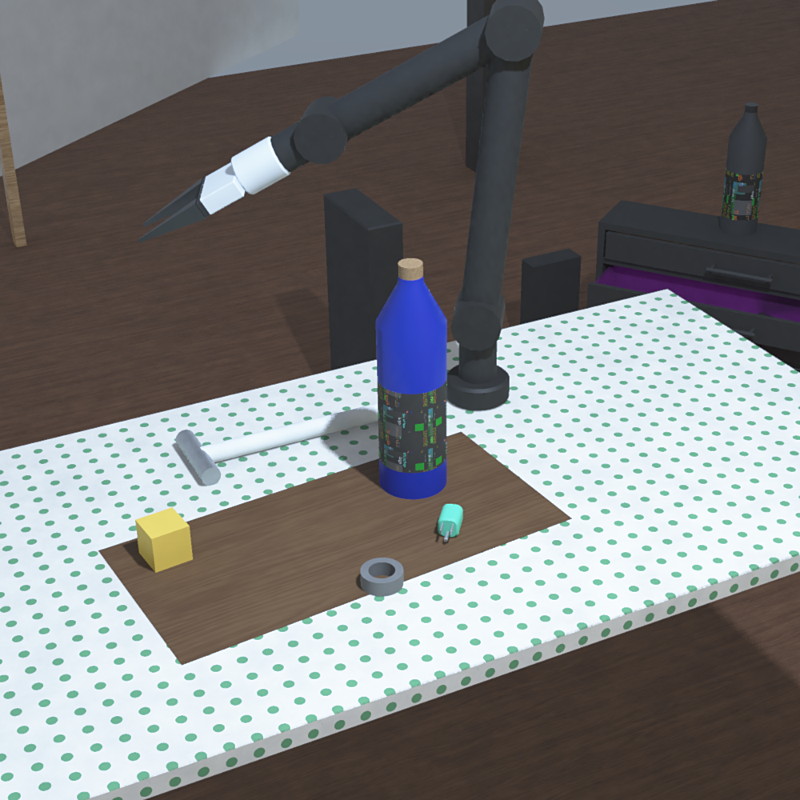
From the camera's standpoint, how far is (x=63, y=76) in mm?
5398

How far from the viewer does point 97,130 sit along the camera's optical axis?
5.640 m

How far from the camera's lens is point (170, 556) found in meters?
1.716

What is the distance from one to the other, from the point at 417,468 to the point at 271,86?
14.966 ft

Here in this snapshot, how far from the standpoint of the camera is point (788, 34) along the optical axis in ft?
21.960

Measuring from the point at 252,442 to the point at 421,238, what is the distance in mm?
2797

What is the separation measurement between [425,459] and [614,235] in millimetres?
1836

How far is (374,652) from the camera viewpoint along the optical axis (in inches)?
62.25

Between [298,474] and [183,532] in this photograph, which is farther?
[298,474]

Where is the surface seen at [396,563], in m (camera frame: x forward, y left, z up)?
(1.691, 0.004, -0.193)

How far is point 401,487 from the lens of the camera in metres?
1.839

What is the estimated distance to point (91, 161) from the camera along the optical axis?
17.510 feet

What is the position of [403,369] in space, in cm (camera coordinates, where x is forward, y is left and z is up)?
(175.3, -0.4, 3.8)

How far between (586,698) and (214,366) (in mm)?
1609

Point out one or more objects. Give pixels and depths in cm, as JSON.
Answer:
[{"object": "cube", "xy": [164, 539], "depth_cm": 170.1}]

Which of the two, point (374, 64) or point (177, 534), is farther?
point (374, 64)

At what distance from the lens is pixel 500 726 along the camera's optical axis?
104.39 inches

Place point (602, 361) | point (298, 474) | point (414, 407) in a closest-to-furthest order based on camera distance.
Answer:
point (414, 407) → point (298, 474) → point (602, 361)
